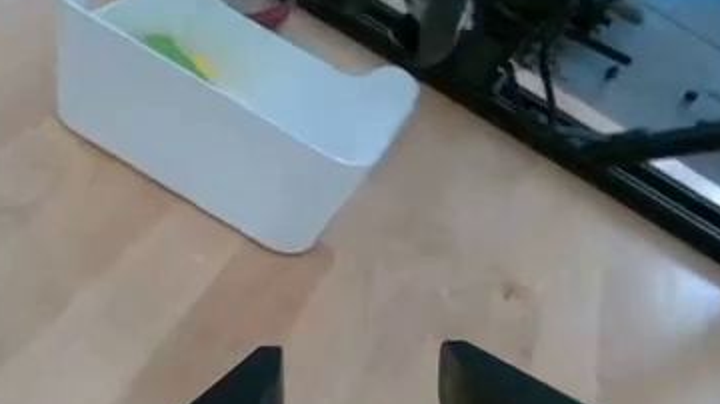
i need the depth for the point at [499, 271]
(Unit: inches) -> 18 in
In this picture, how far from the camera is the point at [291, 399], in inches? -> 12 in
Can you tell if the point at [33, 269] is closer to the camera than the point at [343, 275]? -> yes
